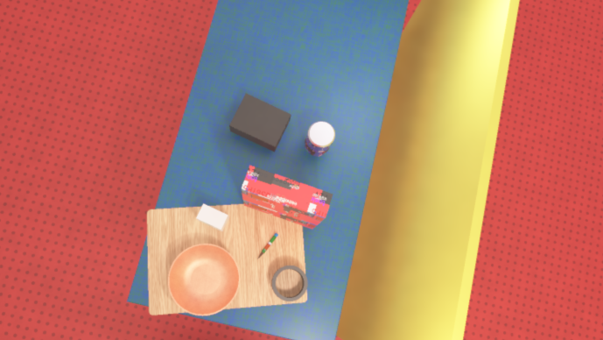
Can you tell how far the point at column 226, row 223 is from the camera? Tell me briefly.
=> The point at column 226, row 223 lies at roughly 1.39 m from the camera.
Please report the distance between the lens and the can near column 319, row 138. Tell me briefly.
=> The can near column 319, row 138 is at a depth of 1.36 m.
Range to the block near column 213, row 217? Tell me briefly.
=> The depth of the block near column 213, row 217 is 1.34 m.
